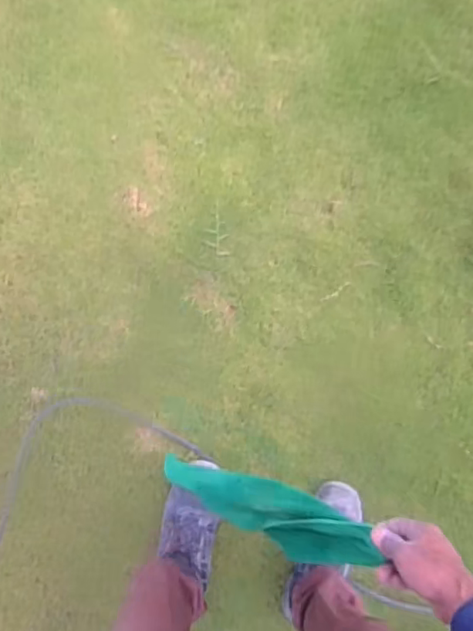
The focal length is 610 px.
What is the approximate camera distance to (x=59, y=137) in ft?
4.074

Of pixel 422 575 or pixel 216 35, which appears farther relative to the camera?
pixel 216 35

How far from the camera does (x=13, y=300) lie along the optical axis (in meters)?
1.261

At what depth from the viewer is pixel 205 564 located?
1.170 metres

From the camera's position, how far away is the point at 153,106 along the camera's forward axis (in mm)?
1240

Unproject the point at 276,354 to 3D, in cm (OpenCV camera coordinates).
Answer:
(8.0, 8.0, 123.2)

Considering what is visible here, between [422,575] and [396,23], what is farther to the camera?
[396,23]

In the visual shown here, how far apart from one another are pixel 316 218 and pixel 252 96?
10.67 inches

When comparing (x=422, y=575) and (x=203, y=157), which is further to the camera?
(x=203, y=157)

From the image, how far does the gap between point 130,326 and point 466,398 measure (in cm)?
68.0

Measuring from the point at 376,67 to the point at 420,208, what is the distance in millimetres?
283

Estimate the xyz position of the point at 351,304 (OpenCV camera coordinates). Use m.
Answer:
(0.225, -0.020, 1.216)

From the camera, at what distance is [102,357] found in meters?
1.248

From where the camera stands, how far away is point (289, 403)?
4.052ft

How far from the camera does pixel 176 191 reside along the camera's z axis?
123.6cm

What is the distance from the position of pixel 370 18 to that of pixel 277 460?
876mm

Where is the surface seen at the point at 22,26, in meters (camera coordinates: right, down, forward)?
(-0.428, -0.575, 1.246)

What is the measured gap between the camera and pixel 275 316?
1.231m

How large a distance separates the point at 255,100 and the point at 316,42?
0.155 m

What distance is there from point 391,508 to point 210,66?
0.944m

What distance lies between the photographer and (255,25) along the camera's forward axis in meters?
1.232
